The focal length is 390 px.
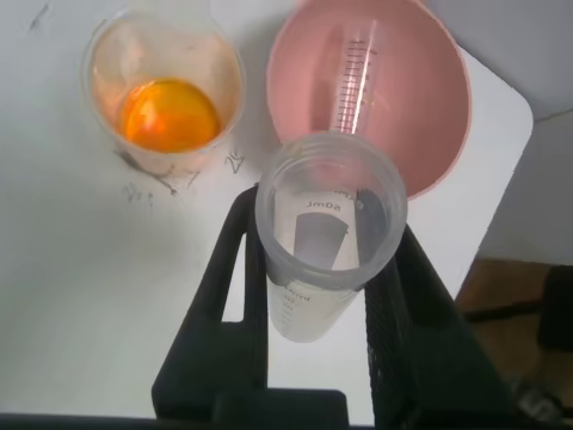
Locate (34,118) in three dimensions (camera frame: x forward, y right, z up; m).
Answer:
(0.270, -0.179, 0.068)

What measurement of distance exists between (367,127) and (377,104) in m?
0.021

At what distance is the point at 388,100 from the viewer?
0.324 meters

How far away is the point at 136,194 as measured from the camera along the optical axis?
28.6 centimetres

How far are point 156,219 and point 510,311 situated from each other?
980 mm

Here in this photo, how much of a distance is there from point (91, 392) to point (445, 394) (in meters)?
0.284

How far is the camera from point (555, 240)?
0.648m

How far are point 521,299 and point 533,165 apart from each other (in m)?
0.683

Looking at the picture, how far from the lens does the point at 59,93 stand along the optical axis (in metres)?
0.275

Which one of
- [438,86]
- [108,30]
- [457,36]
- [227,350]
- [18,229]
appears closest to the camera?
[227,350]

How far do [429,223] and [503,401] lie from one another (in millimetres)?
302

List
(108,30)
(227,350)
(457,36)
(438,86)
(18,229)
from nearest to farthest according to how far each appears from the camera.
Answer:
1. (227,350)
2. (108,30)
3. (18,229)
4. (438,86)
5. (457,36)

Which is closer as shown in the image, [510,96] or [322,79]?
[322,79]

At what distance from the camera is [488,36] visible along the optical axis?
1.120ft

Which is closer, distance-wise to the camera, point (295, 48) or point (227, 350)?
point (227, 350)

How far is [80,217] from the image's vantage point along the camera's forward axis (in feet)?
0.904

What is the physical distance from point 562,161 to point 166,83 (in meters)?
0.439

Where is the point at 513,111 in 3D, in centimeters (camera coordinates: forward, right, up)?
(38.2, 22.3, 10.1)

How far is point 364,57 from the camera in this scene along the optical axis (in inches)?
11.77

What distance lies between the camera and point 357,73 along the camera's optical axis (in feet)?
0.981

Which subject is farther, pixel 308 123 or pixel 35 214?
pixel 308 123

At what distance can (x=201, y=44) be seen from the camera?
0.251 m

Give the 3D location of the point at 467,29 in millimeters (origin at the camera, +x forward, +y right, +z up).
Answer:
(346, 160, 165)
